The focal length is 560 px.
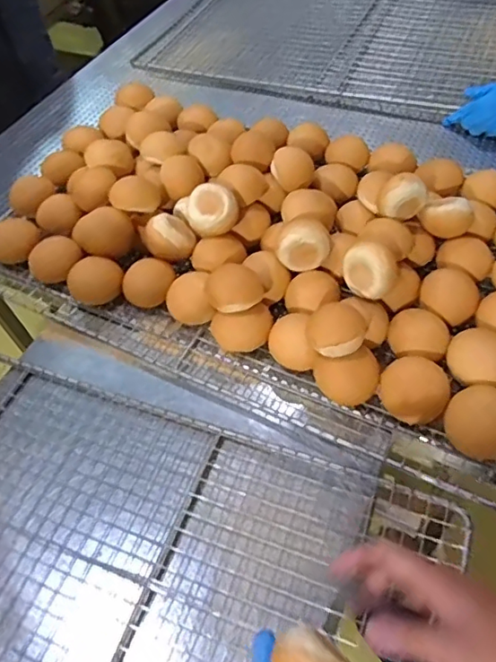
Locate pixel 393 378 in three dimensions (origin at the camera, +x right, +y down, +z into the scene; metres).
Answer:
(0.169, 0.054, 0.647)

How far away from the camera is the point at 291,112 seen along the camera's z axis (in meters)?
1.09

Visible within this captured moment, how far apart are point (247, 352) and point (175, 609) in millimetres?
305

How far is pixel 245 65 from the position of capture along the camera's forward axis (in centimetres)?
117.0

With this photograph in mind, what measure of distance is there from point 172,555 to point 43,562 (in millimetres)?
143

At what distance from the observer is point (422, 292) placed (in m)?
0.73

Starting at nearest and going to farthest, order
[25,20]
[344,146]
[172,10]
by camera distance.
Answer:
[344,146] → [25,20] → [172,10]

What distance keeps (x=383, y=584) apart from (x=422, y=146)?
2.680ft

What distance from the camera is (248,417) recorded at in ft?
2.31

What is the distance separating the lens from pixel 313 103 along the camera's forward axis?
1.08 metres

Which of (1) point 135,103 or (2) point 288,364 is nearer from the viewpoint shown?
(2) point 288,364

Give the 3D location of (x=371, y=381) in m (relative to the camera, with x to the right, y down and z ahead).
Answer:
(0.149, 0.059, 0.667)

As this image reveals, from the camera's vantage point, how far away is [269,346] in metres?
0.73

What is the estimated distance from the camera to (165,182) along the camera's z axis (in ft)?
2.81

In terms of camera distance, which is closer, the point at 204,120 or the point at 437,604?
the point at 437,604

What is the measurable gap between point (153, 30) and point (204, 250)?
2.531 feet

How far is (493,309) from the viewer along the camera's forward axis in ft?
2.29

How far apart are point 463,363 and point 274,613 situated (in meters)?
0.35

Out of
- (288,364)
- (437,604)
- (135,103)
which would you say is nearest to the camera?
(437,604)

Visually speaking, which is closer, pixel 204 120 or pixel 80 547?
pixel 80 547

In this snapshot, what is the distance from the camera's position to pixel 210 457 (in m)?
0.68

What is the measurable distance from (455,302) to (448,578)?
39.9cm

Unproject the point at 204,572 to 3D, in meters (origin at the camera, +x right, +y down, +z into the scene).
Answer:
(-0.045, 0.248, 0.608)
